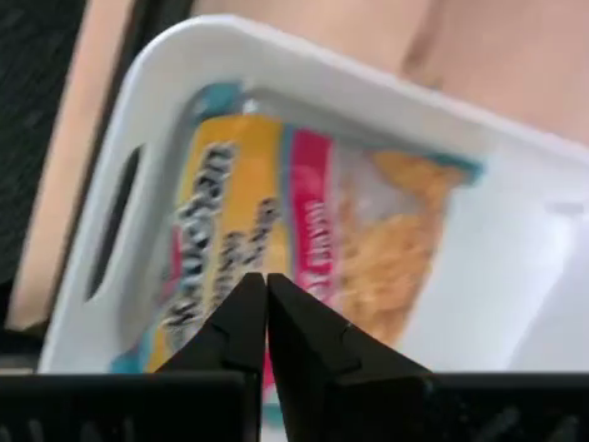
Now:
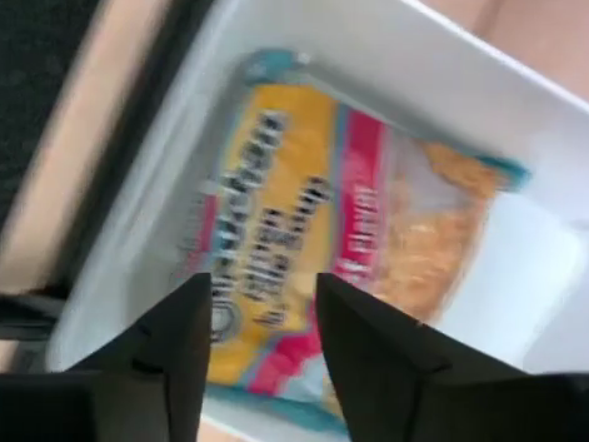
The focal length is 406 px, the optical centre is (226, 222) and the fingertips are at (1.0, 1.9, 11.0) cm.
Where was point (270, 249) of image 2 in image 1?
[233, 270]
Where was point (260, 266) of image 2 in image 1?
[226, 287]
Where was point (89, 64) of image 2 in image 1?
[65, 113]
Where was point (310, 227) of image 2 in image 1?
[268, 245]
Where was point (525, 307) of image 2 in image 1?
[507, 301]
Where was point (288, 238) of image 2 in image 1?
[248, 258]
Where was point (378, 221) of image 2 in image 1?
[334, 232]
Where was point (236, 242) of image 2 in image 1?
[202, 266]
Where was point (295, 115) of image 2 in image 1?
[241, 144]
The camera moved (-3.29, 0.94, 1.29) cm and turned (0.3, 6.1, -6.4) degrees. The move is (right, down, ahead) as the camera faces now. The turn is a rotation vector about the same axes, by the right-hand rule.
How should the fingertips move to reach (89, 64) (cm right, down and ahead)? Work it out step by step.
Match in image 1: (65, 113)
Lens distortion: small
Corrected for the turn = (65, 113) rotated by (-0.3, -6.1, 6.4) degrees = (27, 90)
Shift in x = 27 - 89 = -62 px
Pixels from centre = 27 - 226 = -199 px
Depth = (focal length * move right - pixels from centre * move ahead) / shift = (406 * (-3.29) - (-199) * 1.29) / (-62) = (-1335.74 - (-256.71)) / (-62) = -1079.03 / (-62) = 17.4 cm
Right of the camera = (x - centre x) * depth / focal length = (89 - 226) * 17.4 / 406 = -5.9 cm
Down from the camera = (y - centre y) * depth / focal length = (64 - 222) * 17.4 / 406 = -6.8 cm
Offset = (right, down, depth) - fingertips = (-5.9, -6.8, 17.4) - (1.0, 1.9, 11.0) = (-6.9, -8.7, 6.4) cm
Between the fingers? no
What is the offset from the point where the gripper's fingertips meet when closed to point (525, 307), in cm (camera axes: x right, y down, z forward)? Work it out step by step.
Match in image 1: (507, 301)
Lens distortion: small
Corrected for the turn = (507, 301) rotated by (-0.3, -6.1, 6.4) degrees = (438, 325)
Shift in x = 438 - 525 = -87 px
Pixels from centre = 438 - 226 = 212 px
Depth = (focal length * move right - pixels from centre * move ahead) / shift = (406 * (-3.29) - 212 * 1.29) / (-87) = (-1335.74 - 273.48) / (-87) = -1609.22 / (-87) = 18.5 cm
Right of the camera ≈ 13.8 cm
Down from the camera ≈ 3.9 cm
Offset = (right, down, depth) - fingertips = (13.8, 3.9, 18.5) - (1.0, 1.9, 11.0) = (12.8, 2.0, 7.5) cm
Between the fingers? no
